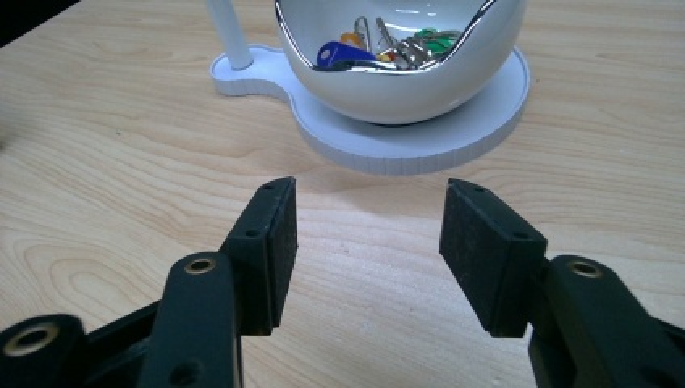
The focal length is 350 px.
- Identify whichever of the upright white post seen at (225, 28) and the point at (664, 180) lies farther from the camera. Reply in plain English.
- Of the two, the upright white post seen at (225, 28) and the point at (664, 180), the farther is the upright white post seen at (225, 28).
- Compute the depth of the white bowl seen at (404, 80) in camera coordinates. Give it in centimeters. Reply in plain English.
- Measured from the camera, the white bowl seen at (404, 80) is 16.6 cm away.
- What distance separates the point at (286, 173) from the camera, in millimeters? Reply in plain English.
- From the lens, the point at (286, 173) is about 234 mm away.
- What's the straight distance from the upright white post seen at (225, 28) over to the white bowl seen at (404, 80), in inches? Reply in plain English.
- The 3D distance between the upright white post seen at (225, 28) and the white bowl seen at (404, 80) comes to 7.1 in.
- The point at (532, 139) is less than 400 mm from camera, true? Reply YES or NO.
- YES
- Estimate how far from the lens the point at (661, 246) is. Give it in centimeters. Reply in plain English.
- Measured from the camera, the point at (661, 246) is 16.4 cm away.
